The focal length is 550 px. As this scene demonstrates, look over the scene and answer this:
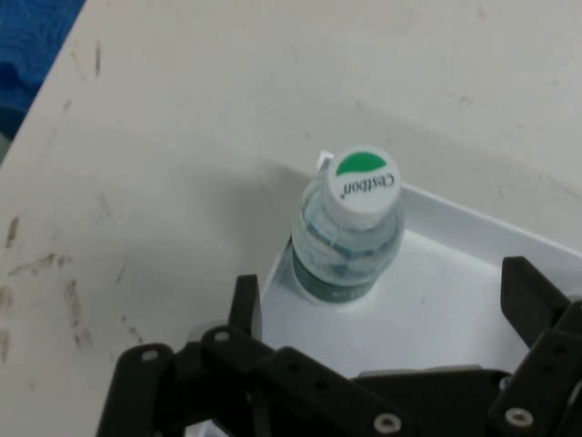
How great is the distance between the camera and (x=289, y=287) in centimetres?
38.8

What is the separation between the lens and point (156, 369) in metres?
0.119

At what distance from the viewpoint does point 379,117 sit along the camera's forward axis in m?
0.430

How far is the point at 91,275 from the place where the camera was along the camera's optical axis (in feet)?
1.295

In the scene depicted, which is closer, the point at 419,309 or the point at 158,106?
the point at 419,309

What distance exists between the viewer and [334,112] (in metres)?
0.431

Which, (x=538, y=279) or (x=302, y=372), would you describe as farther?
(x=538, y=279)

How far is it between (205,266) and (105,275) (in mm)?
71

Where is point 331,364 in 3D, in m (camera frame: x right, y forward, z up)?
(0.027, 0.375, -0.100)

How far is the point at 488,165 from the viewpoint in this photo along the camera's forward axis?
1.376 ft

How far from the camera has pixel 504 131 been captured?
0.428 m

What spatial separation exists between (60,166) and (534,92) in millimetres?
371

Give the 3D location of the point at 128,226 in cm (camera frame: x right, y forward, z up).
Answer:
(-11.9, 40.4, -0.6)

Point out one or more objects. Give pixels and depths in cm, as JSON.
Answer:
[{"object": "bottle", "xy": [350, 228], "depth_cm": 22.9}, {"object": "box", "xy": [455, 274], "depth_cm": 39.5}]

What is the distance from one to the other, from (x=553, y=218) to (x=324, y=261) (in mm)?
226

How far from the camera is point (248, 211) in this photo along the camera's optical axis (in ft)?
1.335

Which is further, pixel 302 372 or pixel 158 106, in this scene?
pixel 158 106

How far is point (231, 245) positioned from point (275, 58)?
15.8cm
